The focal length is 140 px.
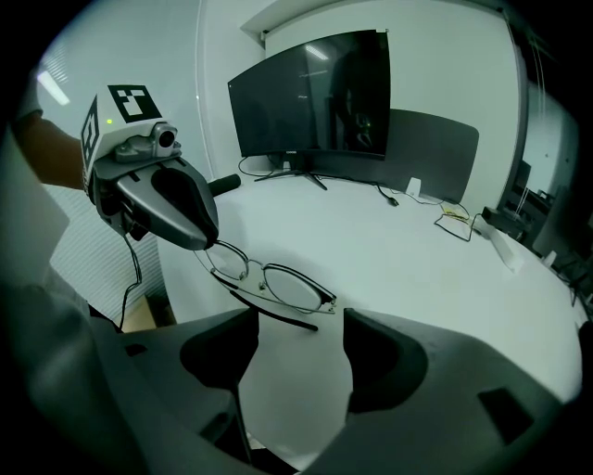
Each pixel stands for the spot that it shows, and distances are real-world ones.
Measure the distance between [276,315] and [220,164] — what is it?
2.949 feet

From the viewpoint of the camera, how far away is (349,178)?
1.637 ft

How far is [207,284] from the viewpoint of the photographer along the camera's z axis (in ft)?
0.541

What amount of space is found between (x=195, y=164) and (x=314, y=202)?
744 mm

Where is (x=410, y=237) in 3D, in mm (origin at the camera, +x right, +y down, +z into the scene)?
(199, -2, 213)

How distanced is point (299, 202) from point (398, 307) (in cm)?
30.0

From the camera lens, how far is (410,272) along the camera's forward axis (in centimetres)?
15.4

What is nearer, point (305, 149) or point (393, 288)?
point (393, 288)

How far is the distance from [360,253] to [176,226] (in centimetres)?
21.5

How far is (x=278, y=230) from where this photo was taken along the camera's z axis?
0.256m

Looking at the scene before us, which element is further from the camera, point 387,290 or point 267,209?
point 267,209

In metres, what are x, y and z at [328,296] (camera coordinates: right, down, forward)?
(0.022, 0.043, 0.098)

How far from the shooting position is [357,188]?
422 mm

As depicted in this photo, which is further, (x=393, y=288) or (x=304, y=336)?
(x=393, y=288)

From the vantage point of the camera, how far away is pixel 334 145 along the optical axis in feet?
1.244

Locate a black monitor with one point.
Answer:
(310, 97)

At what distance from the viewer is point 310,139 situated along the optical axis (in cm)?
40.6

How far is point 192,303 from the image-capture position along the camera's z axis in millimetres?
140
